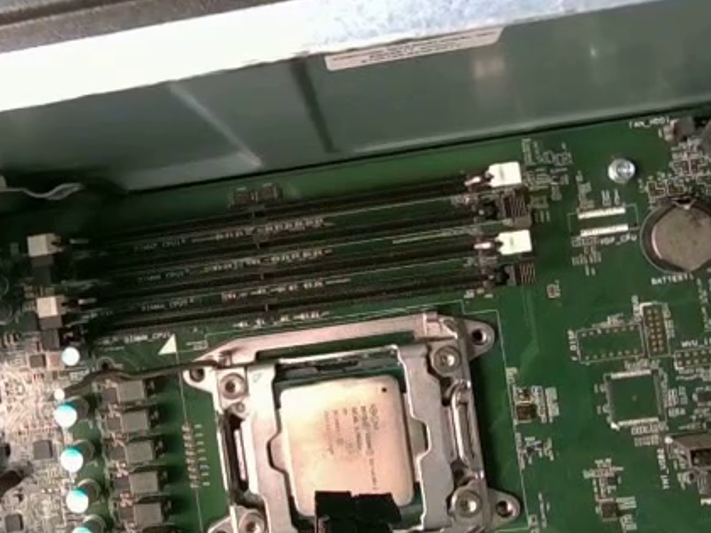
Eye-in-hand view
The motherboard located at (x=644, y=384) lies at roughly 221 mm from the camera.
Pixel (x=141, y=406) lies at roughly 222 mm from the camera.
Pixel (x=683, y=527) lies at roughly 222 mm from the camera.
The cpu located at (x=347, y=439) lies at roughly 216 mm from the camera.
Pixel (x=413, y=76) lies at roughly 134 mm from the camera.
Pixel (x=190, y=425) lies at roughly 225 mm from the camera.
